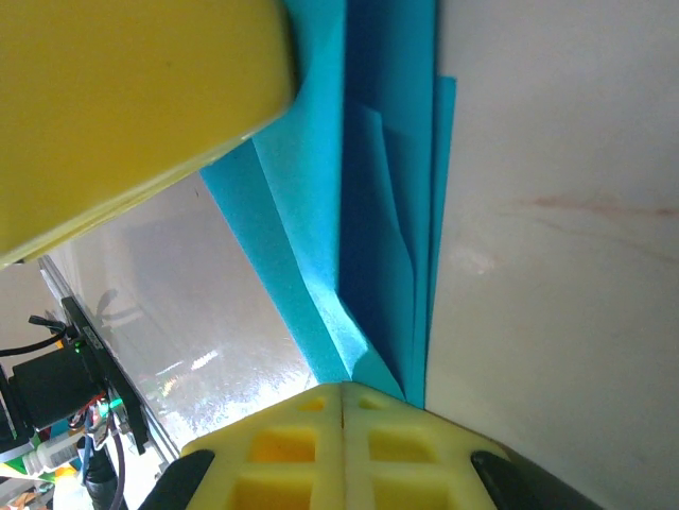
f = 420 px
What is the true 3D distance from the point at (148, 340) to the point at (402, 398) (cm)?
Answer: 19.7
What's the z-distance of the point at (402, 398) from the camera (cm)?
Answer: 7.9
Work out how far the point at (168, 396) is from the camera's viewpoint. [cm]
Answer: 24.1
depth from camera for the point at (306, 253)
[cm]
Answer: 7.5
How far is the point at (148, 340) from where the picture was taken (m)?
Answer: 0.234
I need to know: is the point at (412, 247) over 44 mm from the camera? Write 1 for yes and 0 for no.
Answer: 1
